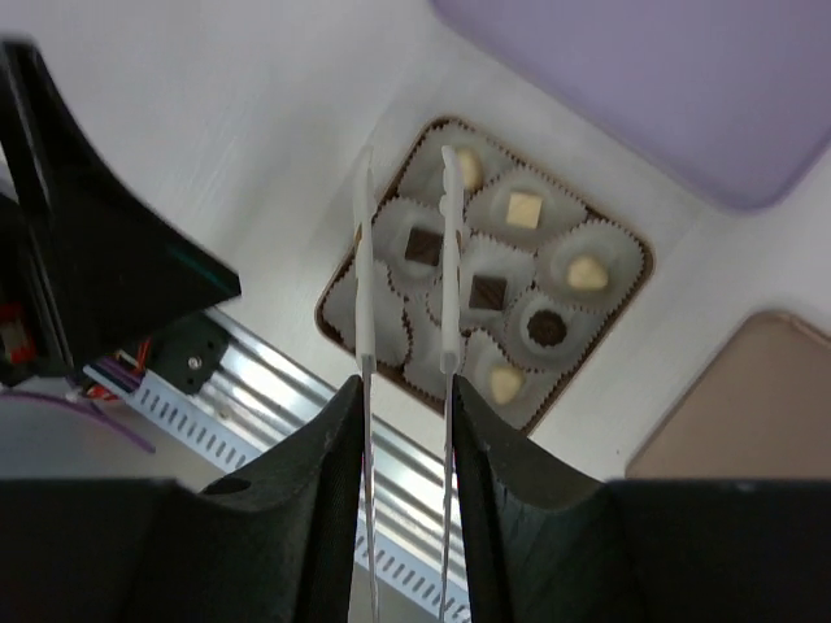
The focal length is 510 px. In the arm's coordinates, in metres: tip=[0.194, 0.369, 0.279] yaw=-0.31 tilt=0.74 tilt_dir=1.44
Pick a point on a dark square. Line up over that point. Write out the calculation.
Dark square: pixel (486, 288)
Spot straight below the gripper: (461, 292)
Gap right in the picture ~ 0.020 m
Gap up in the picture ~ 0.004 m
Picture right, in the arm's axes = (cos(yaw), sin(yaw)) = (cos(-0.31), sin(-0.31)) = (0.952, -0.305)
Picture up, in the arm's axes = (-sin(yaw), cos(yaw)) = (0.305, 0.952)
Move = gap right * picture right + gap up * picture up = 0.020 * (0.952, -0.305) + 0.004 * (0.305, 0.952) = (0.020, -0.002) m
Goal = tip + move = (0.194, 0.369) + (0.020, -0.002) = (0.214, 0.367) m
Length of the move = sqrt(0.020**2 + (-0.002)**2) = 0.02010 m
Lined up already (within 0.02 m)? 0.02010 >= 0.02, so no
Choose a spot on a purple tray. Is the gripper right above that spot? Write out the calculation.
Purple tray: pixel (714, 87)
Spot straight below the gripper: (461, 292)
Gap right in the picture ~ 0.180 m
Gap up in the picture ~ 0.149 m
Picture right, in the arm's axes = (cos(yaw), sin(yaw)) = (cos(-0.31), sin(-0.31)) = (0.952, -0.305)
Picture up, in the arm's axes = (-sin(yaw), cos(yaw)) = (0.305, 0.952)
Move = gap right * picture right + gap up * picture up = 0.180 * (0.952, -0.305) + 0.149 * (0.305, 0.952) = (0.217, 0.087) m
Goal = tip + move = (0.194, 0.369) + (0.217, 0.087) = (0.411, 0.456) m
Length of the move = sqrt(0.217**2 + 0.087**2) = 0.234 m
Lined up (within 0.02 m)? 0.234 >= 0.02, so no
